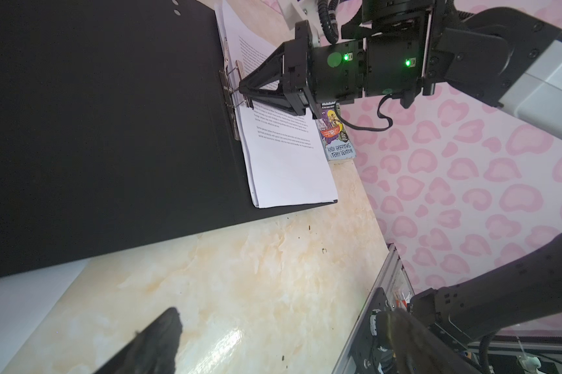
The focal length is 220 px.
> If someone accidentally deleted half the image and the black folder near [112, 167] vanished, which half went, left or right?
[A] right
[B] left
[B]
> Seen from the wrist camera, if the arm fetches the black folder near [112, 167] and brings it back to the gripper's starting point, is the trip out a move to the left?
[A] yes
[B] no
[A]
